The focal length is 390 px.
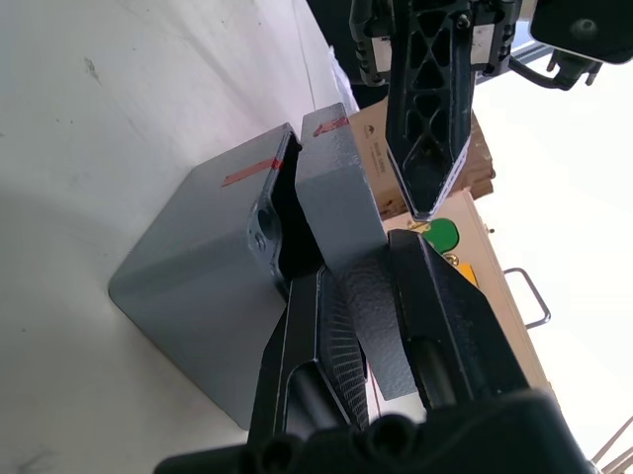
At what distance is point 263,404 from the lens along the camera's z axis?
63 mm

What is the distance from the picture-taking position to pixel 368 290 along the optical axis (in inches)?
3.77

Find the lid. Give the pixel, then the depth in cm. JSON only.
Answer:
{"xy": [334, 178], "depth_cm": 8.6}

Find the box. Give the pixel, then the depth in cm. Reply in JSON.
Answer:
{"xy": [199, 287], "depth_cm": 9.7}

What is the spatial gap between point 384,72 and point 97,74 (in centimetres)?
11.0

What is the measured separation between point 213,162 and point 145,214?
43mm

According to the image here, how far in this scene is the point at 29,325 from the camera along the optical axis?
8.4 cm

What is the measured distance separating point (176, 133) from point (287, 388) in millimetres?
129

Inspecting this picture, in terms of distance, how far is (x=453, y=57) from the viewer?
0.132 metres

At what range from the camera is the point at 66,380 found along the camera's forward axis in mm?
89

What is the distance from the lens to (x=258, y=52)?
0.982 ft

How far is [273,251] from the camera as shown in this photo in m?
0.096

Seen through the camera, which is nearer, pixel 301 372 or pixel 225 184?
pixel 301 372

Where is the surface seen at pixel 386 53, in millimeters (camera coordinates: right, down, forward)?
(29, -75, 158)

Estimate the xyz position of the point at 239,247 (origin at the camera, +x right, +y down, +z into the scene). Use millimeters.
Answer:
(-19, 3, 94)

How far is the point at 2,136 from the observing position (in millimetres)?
89

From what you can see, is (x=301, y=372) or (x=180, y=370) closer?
(x=301, y=372)

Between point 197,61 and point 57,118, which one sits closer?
point 57,118

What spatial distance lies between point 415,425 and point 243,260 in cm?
5.8
